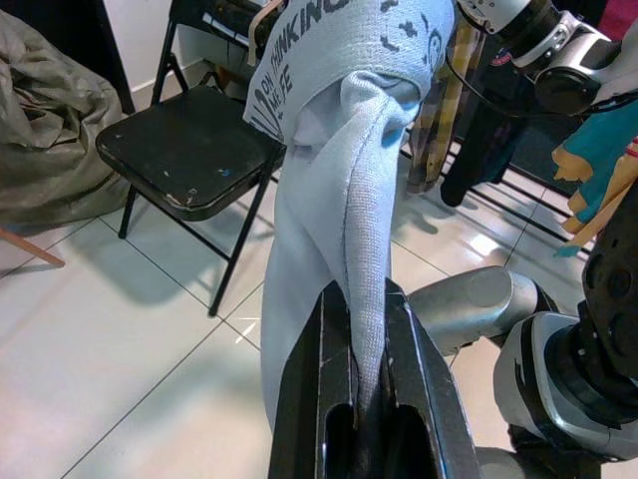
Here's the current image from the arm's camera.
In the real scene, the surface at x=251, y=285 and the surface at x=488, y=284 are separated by 771 mm, point to point.
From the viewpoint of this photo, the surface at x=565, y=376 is 374 mm away.
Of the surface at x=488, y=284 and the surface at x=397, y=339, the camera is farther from the surface at x=488, y=284.
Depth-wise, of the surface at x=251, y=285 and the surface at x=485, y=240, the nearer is the surface at x=251, y=285.
